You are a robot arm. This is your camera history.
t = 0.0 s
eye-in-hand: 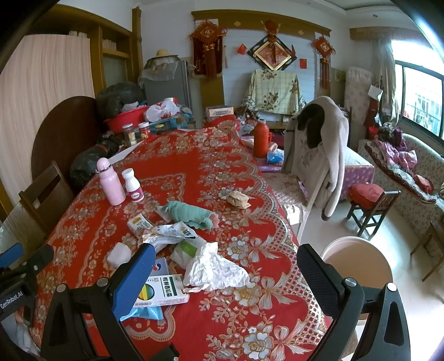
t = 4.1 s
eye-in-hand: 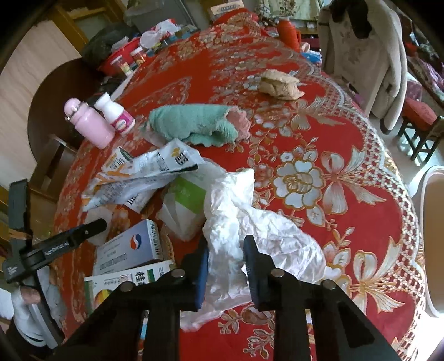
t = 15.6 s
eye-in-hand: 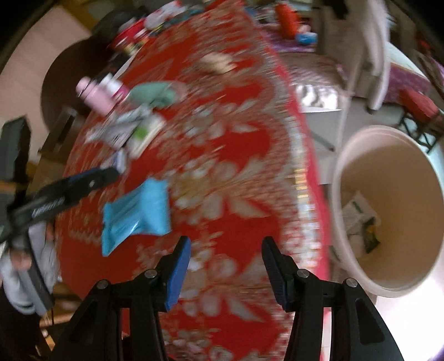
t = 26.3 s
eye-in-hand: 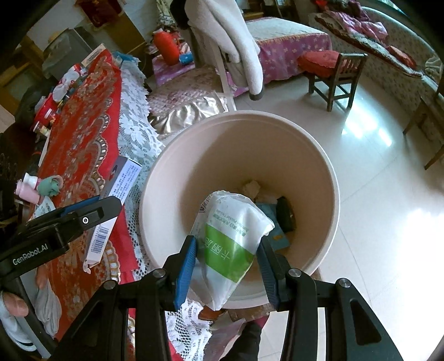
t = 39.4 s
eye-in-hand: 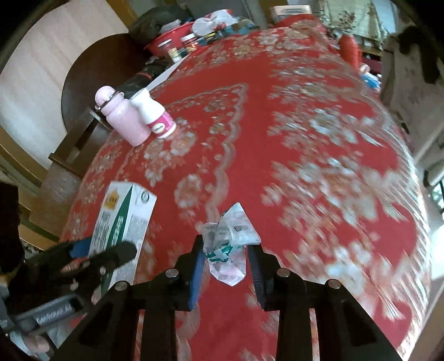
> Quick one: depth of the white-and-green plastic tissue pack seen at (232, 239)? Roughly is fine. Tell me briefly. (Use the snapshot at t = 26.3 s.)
Maybe 11 centimetres.
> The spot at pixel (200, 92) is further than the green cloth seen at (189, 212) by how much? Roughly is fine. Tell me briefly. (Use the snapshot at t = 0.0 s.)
About 199 centimetres.
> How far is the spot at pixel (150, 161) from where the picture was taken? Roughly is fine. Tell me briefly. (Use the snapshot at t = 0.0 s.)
Roughly 79 centimetres.
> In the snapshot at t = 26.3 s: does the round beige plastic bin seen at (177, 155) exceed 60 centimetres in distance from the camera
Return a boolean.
false
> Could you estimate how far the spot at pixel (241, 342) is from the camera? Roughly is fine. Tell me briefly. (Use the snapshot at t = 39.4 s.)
It's about 12 centimetres away.
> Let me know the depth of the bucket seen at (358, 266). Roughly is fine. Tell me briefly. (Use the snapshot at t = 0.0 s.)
Estimated at 40 centimetres.
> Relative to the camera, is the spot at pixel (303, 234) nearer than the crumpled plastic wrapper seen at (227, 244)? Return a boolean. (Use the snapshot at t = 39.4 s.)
false
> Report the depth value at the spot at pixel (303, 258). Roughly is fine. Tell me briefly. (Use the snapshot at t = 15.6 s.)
Maybe 13 centimetres.
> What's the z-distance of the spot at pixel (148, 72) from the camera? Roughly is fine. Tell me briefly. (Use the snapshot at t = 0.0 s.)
It's about 145 centimetres away.
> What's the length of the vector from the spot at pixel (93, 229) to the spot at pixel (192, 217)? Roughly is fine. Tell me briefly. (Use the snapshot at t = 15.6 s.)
Around 23 centimetres, point to point.
